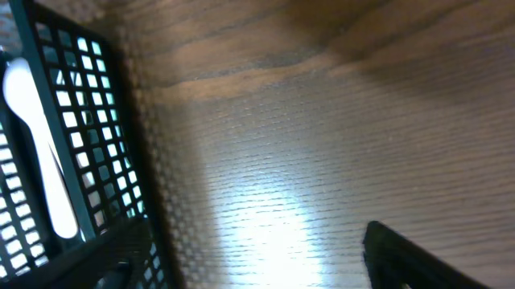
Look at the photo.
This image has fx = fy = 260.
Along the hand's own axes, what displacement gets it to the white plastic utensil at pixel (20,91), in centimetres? 20 left / 2 up / 14 forward
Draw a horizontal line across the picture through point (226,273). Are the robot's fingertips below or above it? above
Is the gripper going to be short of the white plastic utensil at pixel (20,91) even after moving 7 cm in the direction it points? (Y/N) Y
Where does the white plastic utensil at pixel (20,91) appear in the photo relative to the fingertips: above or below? above
